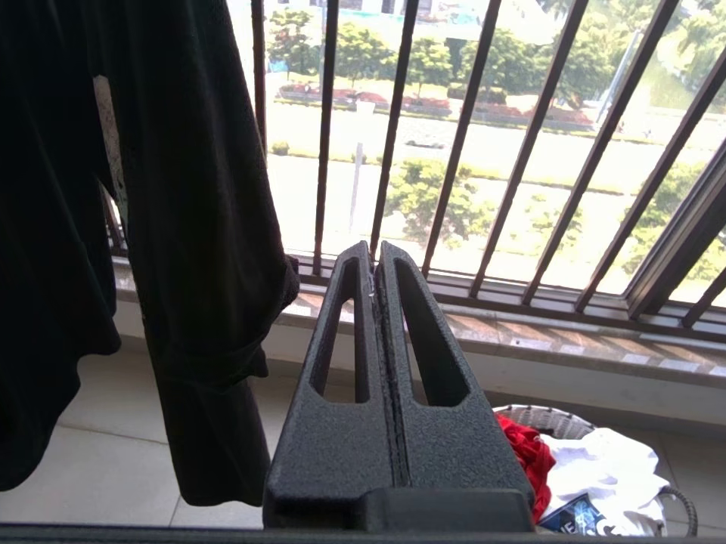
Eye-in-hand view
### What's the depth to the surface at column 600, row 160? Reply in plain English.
The camera is 984 mm from the surface at column 600, row 160.

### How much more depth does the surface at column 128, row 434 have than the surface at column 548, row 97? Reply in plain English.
The surface at column 128, row 434 is farther by 299 mm.

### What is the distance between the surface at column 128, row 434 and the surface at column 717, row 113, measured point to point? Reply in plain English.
Straight line: 1426 mm.

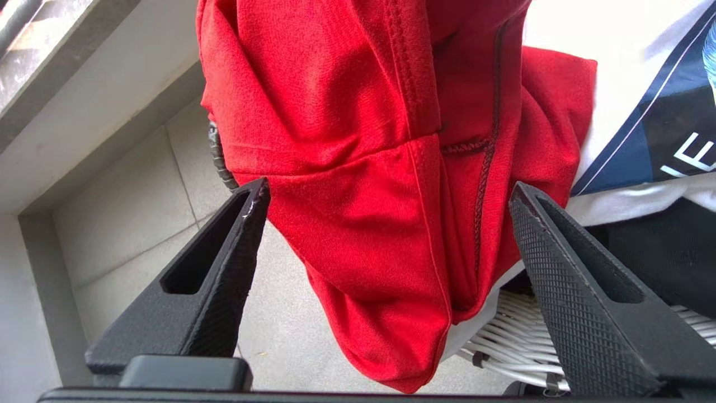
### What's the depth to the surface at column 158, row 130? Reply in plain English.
The camera is 814 mm from the surface at column 158, row 130.

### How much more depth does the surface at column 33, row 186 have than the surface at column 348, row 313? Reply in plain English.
The surface at column 33, row 186 is farther by 648 mm.

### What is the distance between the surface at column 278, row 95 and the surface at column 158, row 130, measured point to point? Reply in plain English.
Straight line: 777 mm.

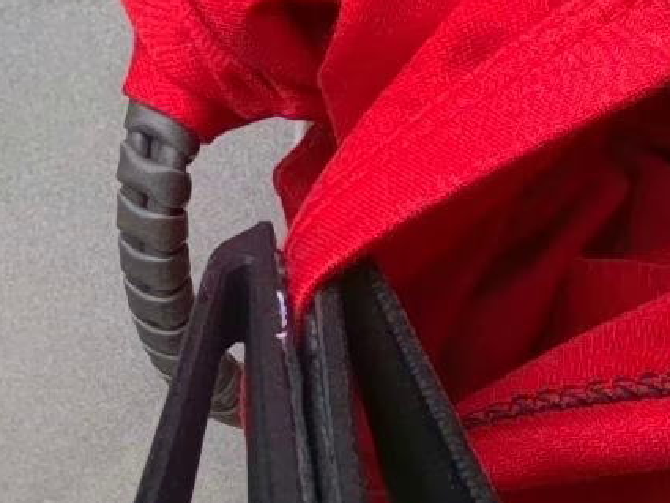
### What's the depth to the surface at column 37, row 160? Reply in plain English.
The camera is 575 mm from the surface at column 37, row 160.

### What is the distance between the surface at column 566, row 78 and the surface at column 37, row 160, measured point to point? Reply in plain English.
Straight line: 496 mm.

